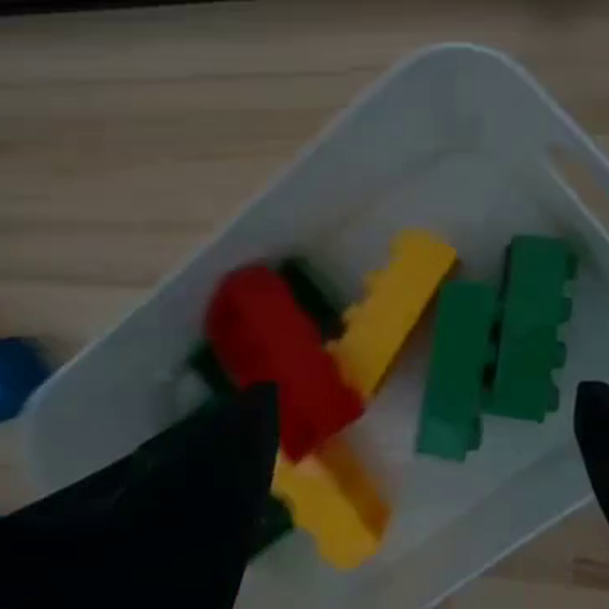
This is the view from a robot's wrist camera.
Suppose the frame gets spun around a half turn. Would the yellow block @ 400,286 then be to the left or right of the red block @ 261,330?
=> Left
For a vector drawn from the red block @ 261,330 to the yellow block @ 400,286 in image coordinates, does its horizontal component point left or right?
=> Right
